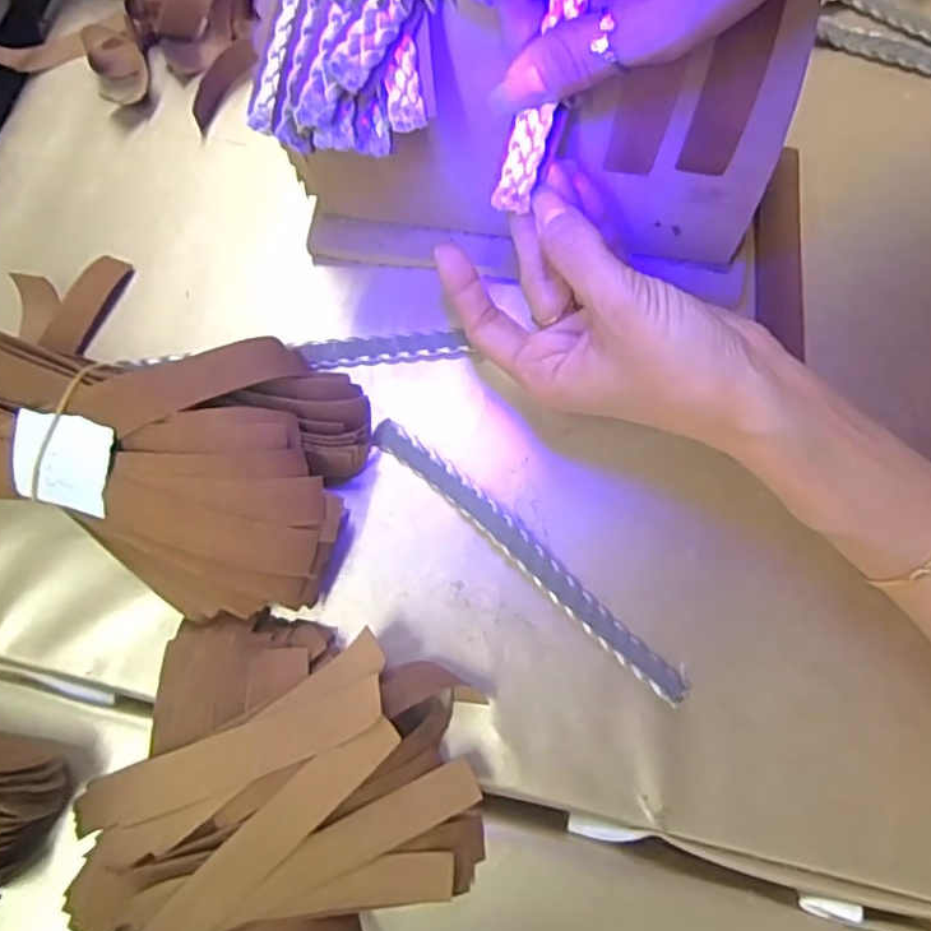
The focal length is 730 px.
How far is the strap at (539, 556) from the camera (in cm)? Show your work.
Edges: (377, 422), (686, 694)
Physical size ≈ 17.9 cm
Apparent size = √((686 − 377)² + (694 − 422)²) = 412 px
Distance = focal length × physical size ÷ apparent size = 730 × 17.9 ÷ 412 = 31.7 cm
